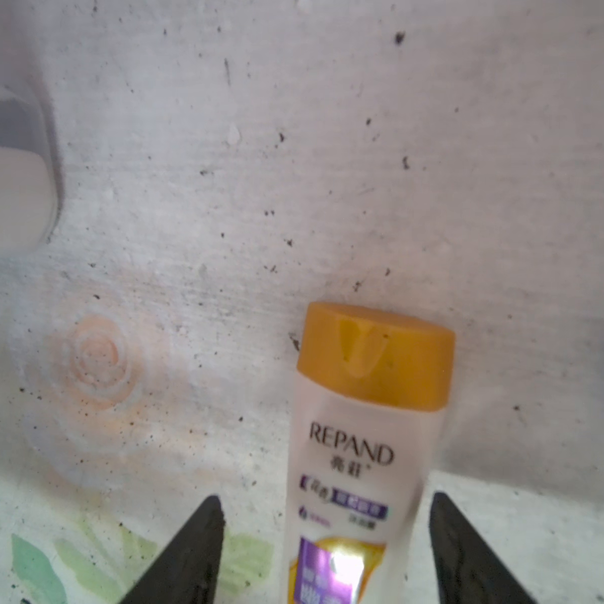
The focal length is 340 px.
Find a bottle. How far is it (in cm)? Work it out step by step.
Pixel: (375, 363)
Edge pixels: (289, 450), (429, 470)
Apparent size = sqrt((429 - 289)**2 + (470 - 450)**2) = 141 px
Actual size ~ 4.0 cm
Depth = focal length * actual size / apparent size = 340 * 4.0 / 141 = 9.6 cm
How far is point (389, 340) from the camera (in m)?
0.088
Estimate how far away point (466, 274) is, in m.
0.100
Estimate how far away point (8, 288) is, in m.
0.150
